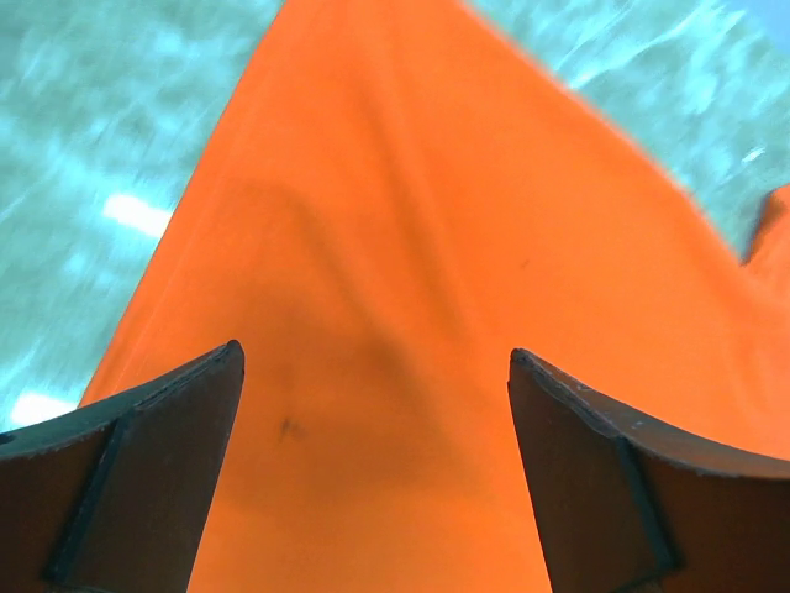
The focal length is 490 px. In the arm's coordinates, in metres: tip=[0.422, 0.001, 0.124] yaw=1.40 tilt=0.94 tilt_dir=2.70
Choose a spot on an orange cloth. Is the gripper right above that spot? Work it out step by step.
Orange cloth: at (407, 210)
Where the gripper would land: (310, 333)
Gap right in the picture ≈ 0.053 m
Gap up in the picture ≈ 0.068 m
Picture right, in the arm's axes = (cos(yaw), sin(yaw)) = (cos(1.40), sin(1.40)) = (0.170, 0.985)
Picture up, in the arm's axes = (-sin(yaw), cos(yaw)) = (-0.985, 0.170)
Move = gap right × picture right + gap up × picture up = 0.053 × (0.170, 0.985) + 0.068 × (-0.985, 0.170) = (-0.058, 0.064) m
New position = tip + move = (0.422, 0.001) + (-0.058, 0.064) = (0.364, 0.065) m
Distance to move = √((-0.058)² + 0.064²) = 0.086 m
Lined up (within 0.02 m)? 0.086 ≥ 0.02, so no
